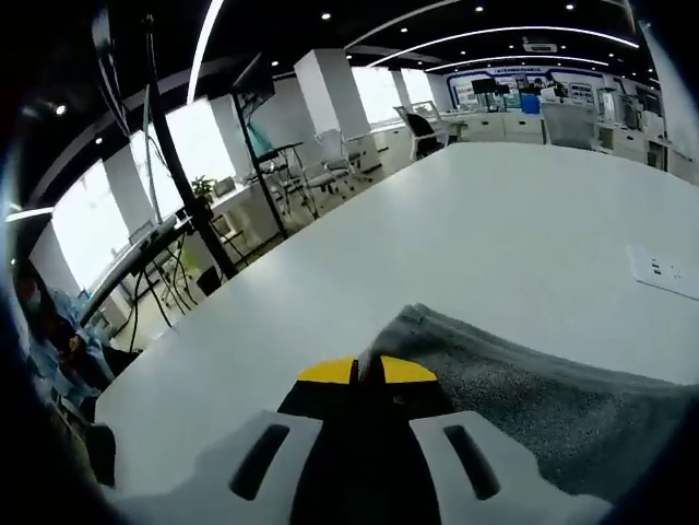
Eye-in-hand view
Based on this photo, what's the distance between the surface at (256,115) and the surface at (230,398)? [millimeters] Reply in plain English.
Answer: Best guess: 4636 mm.
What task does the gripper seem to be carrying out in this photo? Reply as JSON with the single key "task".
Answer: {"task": "handling a cloth on a table"}
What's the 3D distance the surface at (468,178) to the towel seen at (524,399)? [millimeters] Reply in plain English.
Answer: Straight line: 379 mm.
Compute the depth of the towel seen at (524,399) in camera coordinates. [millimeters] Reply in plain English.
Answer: It's 77 mm away.
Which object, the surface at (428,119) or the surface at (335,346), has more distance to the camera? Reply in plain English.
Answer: The surface at (428,119) sits farther back.
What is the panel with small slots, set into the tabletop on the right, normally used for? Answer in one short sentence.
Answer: It is normally used for plugging in electrical devices.
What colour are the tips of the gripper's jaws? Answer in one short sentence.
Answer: The tips of the jaws are yellow and black.
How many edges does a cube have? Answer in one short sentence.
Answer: A cube has twelve edges.
